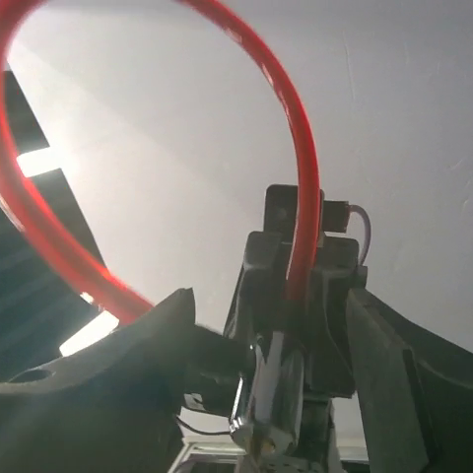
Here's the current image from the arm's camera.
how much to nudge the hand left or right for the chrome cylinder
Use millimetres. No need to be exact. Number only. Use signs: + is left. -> -3
